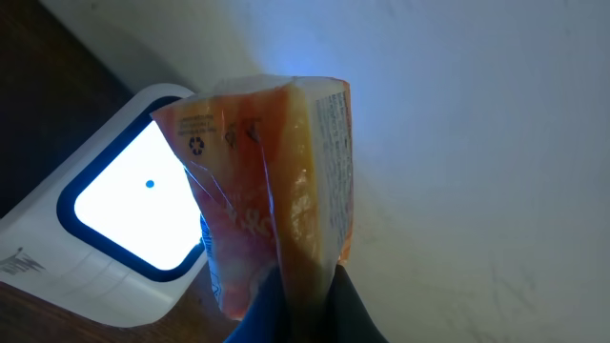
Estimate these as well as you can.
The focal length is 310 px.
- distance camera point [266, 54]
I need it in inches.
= 7.5
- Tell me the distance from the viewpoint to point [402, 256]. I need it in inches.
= 11.6
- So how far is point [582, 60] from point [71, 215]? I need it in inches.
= 9.5
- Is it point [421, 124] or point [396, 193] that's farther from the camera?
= point [396, 193]
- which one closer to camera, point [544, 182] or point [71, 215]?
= point [71, 215]
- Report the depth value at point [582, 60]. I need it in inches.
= 5.4
